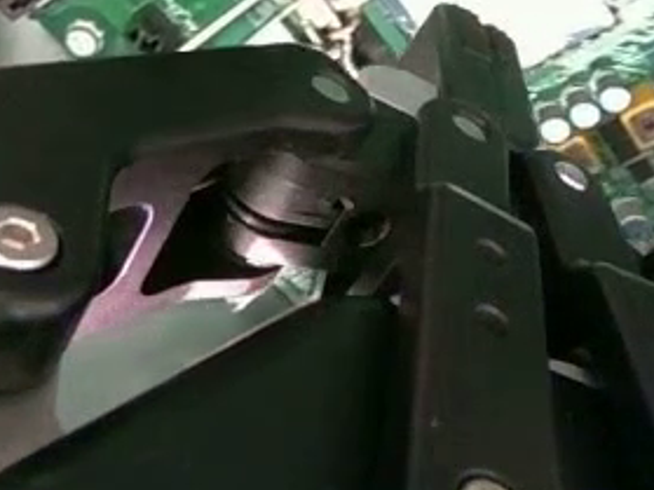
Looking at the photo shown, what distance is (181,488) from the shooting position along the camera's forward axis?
0.218 feet

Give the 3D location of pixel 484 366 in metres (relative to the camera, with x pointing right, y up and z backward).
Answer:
(0.013, -0.010, -0.079)

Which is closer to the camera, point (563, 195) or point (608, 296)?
point (608, 296)

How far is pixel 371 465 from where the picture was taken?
0.07 metres

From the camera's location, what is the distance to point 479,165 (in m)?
0.11

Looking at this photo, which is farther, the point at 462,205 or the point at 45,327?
the point at 462,205

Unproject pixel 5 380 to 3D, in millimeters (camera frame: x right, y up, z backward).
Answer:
(-25, -10, -76)

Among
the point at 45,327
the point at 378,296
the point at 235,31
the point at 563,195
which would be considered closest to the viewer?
the point at 45,327

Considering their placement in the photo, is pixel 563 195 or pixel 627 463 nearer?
pixel 627 463

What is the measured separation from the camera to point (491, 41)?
15.2 centimetres

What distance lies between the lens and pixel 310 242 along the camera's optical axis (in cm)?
11.5

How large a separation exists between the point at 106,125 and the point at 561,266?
0.05 meters

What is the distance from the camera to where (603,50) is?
0.20 m

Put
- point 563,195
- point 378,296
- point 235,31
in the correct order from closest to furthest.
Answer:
point 378,296
point 563,195
point 235,31

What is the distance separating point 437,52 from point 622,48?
0.07 metres

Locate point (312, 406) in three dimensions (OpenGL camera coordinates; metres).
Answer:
(-0.001, -0.013, -0.077)

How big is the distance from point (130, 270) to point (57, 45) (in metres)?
0.14

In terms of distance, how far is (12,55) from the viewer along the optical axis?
221mm

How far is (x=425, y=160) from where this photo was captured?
4.24 inches

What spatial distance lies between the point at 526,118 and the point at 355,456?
76 mm

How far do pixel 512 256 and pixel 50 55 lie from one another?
0.16 meters

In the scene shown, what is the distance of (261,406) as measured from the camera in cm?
7.5

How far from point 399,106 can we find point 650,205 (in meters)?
0.12
